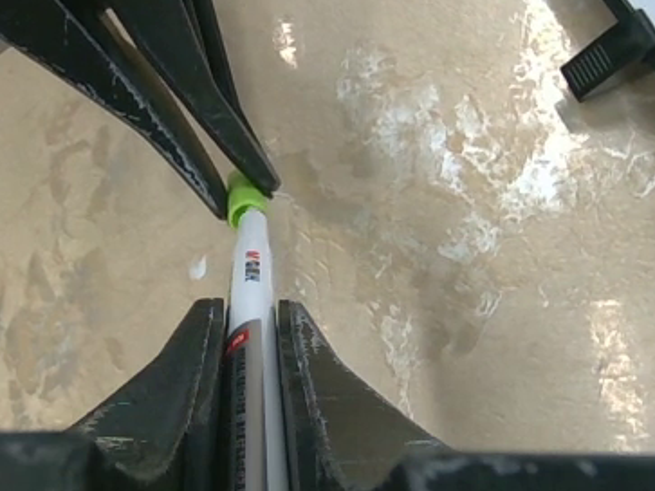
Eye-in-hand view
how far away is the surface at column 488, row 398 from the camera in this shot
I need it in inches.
About 9.7 inches
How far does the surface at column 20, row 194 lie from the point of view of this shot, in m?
About 0.307 meters
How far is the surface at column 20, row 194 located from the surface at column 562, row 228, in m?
About 0.225 meters
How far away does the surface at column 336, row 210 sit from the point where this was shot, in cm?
About 27.0 centimeters
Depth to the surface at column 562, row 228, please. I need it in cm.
About 25.0 centimeters
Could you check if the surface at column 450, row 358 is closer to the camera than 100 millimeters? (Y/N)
N
